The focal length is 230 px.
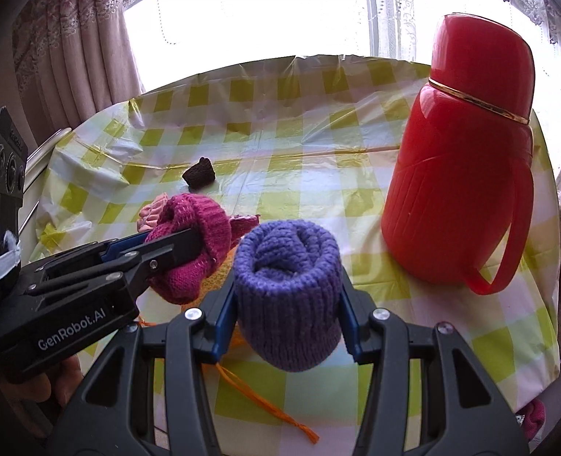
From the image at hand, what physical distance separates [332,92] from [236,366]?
504 millimetres

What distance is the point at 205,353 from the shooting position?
6.6 centimetres

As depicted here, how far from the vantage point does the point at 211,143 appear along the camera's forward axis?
45.0 centimetres

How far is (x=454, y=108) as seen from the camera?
99mm

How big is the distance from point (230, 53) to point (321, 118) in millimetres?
353

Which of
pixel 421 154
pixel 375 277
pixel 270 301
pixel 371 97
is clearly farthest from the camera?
pixel 371 97

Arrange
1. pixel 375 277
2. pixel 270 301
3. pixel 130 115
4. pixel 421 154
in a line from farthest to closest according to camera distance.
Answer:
pixel 130 115
pixel 375 277
pixel 421 154
pixel 270 301

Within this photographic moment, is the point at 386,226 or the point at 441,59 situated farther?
the point at 386,226

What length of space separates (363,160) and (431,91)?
22.7cm

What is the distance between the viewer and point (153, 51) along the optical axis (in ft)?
1.386

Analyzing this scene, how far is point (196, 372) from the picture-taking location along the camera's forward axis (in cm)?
5.4

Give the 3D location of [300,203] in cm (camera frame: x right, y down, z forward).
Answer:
(2.6, -3.3, 29.4)

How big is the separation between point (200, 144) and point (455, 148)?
469mm

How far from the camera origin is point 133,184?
0.411 metres

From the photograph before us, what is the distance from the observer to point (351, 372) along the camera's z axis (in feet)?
0.482

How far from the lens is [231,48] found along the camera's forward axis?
1.542 ft

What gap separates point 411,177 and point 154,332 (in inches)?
7.55

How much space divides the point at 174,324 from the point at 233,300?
3.1 centimetres

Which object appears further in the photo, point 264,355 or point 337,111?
point 337,111

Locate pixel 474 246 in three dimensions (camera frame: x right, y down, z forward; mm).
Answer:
(155, 18, 131)

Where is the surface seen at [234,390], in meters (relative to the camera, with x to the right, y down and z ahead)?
(-0.039, 0.135, 0.149)

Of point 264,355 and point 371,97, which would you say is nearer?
point 264,355

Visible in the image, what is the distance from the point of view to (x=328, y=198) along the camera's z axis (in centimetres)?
29.3
